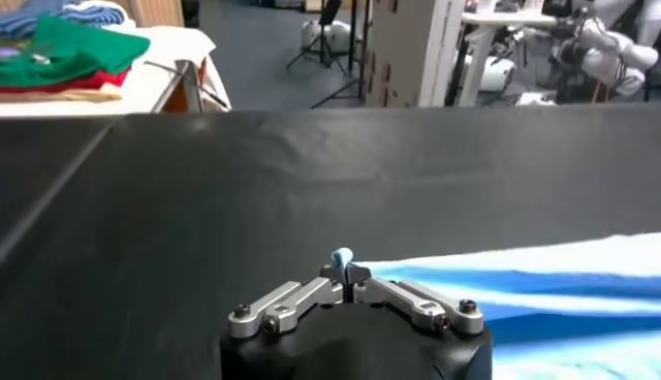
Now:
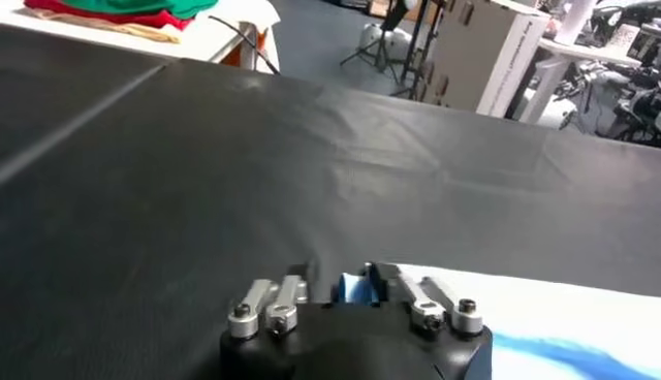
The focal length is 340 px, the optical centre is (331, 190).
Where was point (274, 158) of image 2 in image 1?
[232, 196]
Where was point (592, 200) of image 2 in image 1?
[516, 169]
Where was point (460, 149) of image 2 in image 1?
[398, 147]
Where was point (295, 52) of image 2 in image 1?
[239, 65]
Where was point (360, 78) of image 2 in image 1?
[309, 78]
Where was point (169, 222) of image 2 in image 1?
[150, 279]
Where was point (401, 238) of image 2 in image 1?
[356, 243]
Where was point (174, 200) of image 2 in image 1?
[149, 258]
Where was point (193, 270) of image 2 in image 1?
[180, 317]
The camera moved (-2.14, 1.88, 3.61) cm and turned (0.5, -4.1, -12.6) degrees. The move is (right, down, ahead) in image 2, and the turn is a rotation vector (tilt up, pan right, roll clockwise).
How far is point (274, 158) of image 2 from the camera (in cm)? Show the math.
In image 1: (232, 196)
Lens distortion: small
Without the rotation = (232, 196) rotated by (-0.5, 4.1, 12.6) degrees = (258, 180)
Shift in y = 180 - 158 = 22 px
Pixels from centre = 180 - 190 = -10 px
Depth = (focal length × move down - pixels from centre × move ahead) / shift = (340 × 1.88 - (-10) × 3.61) / 22 = (639.2 - (-36.1)) / 22 = 675.3 / 22 = 30.7 cm
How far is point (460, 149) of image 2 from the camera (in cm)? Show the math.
In image 1: (398, 147)
Lens distortion: small
Without the rotation = (398, 147) rotated by (-0.5, 4.1, 12.6) degrees = (431, 168)
Shift in x = 431 - 460 = -29 px
Pixels from centre = 431 - 331 = 100 px
Depth = (focal length × move right - pixels from centre × move ahead) / shift = (340 × (-2.14) - 100 × 3.61) / (-29) = (-727.6 - 361) / (-29) = -1088.6 / (-29) = 37.5 cm
